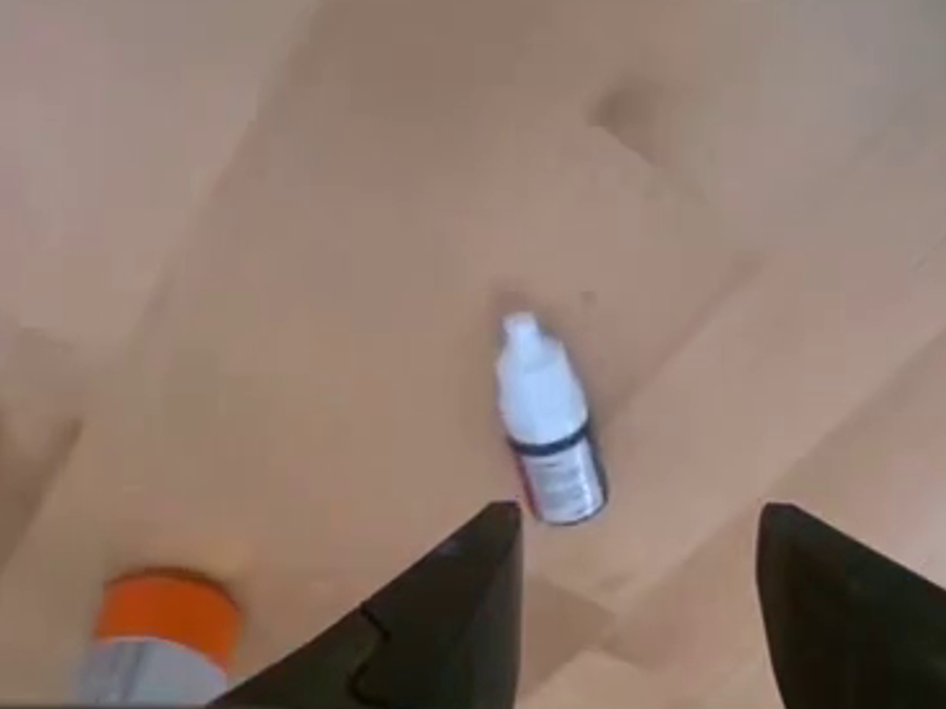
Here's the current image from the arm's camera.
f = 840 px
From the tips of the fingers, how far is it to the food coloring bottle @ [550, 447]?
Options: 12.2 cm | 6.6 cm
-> 6.6 cm
